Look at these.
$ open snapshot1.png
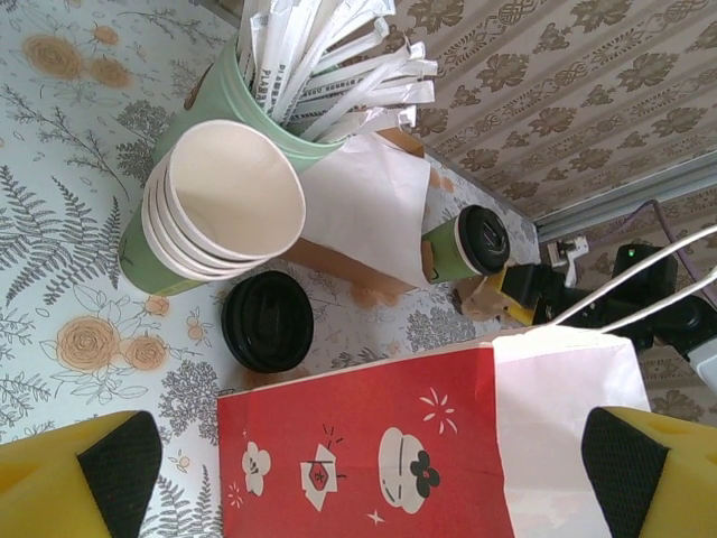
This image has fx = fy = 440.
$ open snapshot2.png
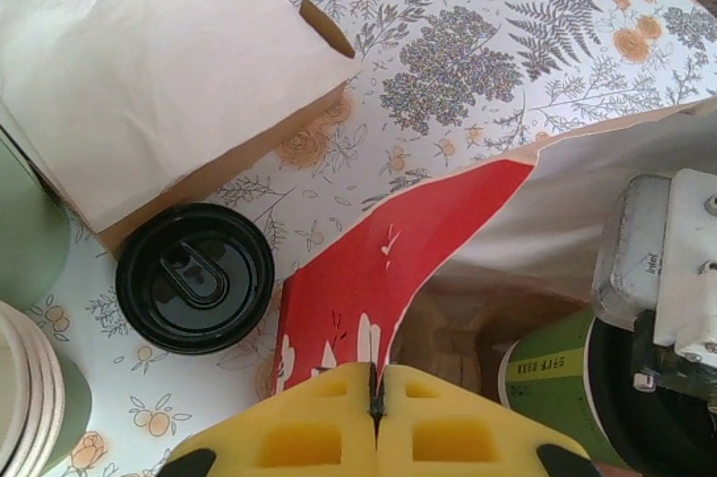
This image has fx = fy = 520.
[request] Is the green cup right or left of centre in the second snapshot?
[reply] left
